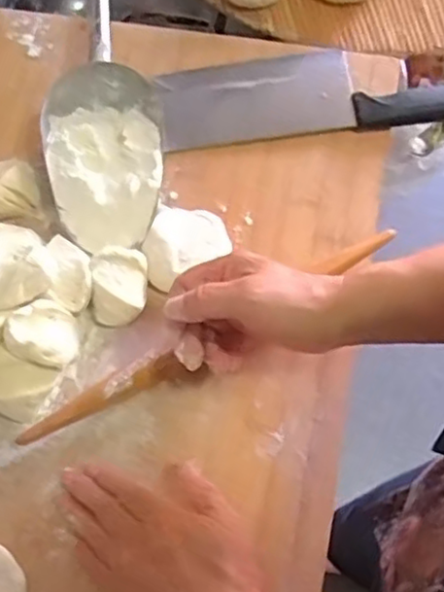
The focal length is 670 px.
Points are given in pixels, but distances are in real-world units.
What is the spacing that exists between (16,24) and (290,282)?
0.385 metres

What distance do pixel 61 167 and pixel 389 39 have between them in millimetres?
310

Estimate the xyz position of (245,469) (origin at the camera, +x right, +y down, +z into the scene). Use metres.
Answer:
(0.016, 0.123, 0.472)

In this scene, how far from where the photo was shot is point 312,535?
46.1cm

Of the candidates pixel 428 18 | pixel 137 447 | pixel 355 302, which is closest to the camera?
pixel 355 302

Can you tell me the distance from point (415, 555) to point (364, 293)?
15.0 cm

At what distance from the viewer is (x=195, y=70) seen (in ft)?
1.920

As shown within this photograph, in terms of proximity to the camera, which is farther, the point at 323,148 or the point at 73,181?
the point at 323,148

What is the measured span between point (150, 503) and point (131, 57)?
0.392m

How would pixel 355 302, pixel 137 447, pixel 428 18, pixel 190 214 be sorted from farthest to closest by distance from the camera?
pixel 428 18, pixel 190 214, pixel 137 447, pixel 355 302

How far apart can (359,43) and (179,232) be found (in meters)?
0.244

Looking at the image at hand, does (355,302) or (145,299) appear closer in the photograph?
(355,302)

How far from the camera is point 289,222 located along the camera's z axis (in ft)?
1.797

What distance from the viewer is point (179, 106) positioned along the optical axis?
587mm

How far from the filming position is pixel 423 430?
4.214 feet

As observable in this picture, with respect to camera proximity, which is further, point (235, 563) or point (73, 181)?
point (73, 181)

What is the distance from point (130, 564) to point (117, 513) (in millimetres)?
36

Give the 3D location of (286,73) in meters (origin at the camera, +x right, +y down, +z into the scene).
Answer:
(0.052, -0.186, 0.582)

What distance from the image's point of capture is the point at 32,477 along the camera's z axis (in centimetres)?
46.3

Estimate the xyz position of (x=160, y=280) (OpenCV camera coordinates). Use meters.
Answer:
(-0.048, -0.012, 0.513)

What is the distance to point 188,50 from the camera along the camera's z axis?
1.982 feet

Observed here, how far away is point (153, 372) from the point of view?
472mm

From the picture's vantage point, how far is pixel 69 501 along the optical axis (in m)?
0.445
